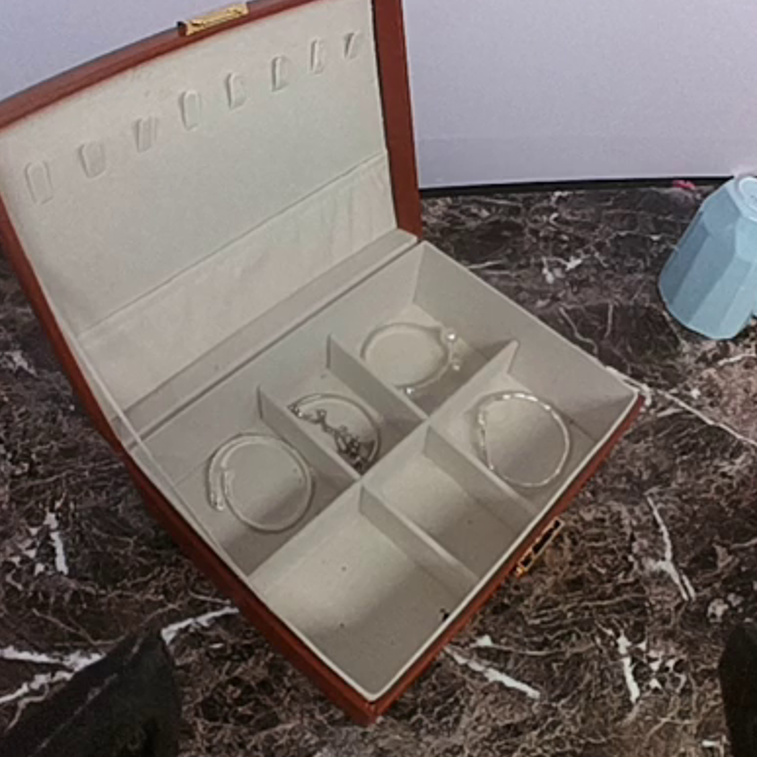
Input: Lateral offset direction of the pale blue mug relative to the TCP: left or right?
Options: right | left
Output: right
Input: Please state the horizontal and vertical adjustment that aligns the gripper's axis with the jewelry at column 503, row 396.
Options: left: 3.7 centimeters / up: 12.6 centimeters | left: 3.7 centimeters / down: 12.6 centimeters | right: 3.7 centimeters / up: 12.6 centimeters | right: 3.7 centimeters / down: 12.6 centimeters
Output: right: 3.7 centimeters / down: 12.6 centimeters
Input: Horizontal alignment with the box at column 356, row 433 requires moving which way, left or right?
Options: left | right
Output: left
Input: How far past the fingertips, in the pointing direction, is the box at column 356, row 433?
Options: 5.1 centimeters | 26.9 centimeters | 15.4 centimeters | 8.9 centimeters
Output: 26.9 centimeters
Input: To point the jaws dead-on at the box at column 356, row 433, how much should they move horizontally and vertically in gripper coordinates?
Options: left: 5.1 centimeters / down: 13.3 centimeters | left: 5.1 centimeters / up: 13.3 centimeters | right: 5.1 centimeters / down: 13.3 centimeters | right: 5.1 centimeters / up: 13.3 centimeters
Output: left: 5.1 centimeters / down: 13.3 centimeters
